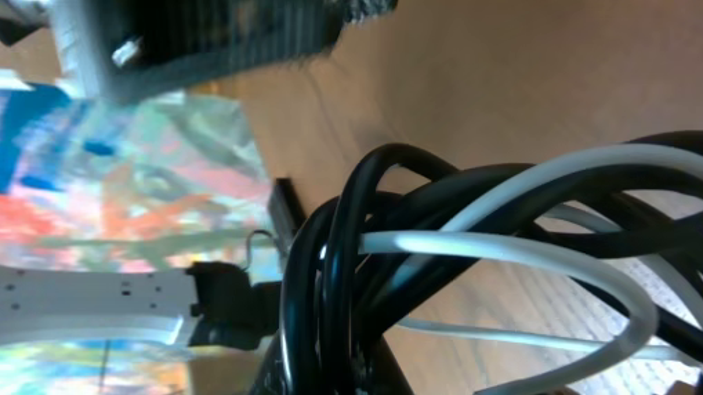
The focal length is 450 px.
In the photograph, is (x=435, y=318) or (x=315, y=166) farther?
(x=315, y=166)

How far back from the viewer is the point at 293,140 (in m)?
0.647

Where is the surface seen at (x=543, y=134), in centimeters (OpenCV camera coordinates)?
(11.5, -3.8, 28.1)

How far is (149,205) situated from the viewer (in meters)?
1.117

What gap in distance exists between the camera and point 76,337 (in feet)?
1.260

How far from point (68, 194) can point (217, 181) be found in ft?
1.157

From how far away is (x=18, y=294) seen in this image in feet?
1.220

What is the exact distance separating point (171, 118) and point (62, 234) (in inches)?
16.48

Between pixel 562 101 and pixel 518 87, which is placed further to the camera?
pixel 518 87

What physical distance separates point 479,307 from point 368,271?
0.271m

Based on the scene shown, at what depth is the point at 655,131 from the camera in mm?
226

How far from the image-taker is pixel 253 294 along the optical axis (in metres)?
0.497

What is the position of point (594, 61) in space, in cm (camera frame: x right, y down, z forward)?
(13.0, -7.3, 25.3)

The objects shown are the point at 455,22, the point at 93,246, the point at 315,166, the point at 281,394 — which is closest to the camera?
the point at 281,394

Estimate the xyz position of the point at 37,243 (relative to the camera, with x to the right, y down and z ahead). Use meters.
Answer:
(-0.781, 0.115, 1.050)

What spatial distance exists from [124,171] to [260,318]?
738 millimetres

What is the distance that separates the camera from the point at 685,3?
217 millimetres

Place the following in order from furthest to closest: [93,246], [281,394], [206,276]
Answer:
[93,246] > [206,276] > [281,394]

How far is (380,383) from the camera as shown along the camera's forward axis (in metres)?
0.069

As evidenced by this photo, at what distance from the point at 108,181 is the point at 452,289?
3.156 ft

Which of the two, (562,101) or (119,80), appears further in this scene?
(562,101)

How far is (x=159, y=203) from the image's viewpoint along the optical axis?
44.28 inches

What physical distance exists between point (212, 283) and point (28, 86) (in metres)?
0.705
